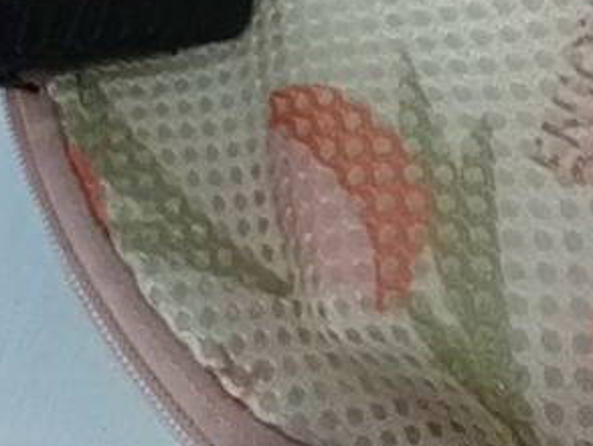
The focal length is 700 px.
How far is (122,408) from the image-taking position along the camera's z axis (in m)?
0.183

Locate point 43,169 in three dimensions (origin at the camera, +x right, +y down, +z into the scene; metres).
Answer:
(-0.035, -0.007, 0.092)

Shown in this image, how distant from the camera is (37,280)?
7.62 inches

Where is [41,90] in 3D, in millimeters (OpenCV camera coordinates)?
(-36, -18, 92)

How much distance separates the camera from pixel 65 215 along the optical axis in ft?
0.303

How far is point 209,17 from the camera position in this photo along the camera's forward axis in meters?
0.095

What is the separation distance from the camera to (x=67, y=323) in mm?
190

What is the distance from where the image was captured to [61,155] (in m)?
0.093

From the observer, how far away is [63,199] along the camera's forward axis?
0.302 feet

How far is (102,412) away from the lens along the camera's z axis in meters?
0.187

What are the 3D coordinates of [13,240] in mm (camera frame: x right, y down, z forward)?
(-85, 6, 197)

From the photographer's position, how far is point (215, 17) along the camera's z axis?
0.095 meters
